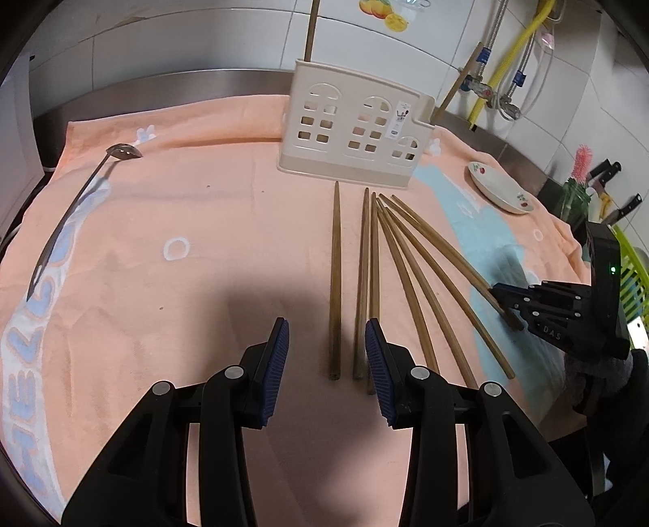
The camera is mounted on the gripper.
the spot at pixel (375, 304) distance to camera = 19.6 centimetres
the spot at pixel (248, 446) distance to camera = 10.8 centimetres
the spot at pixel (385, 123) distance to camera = 26.0 centimetres
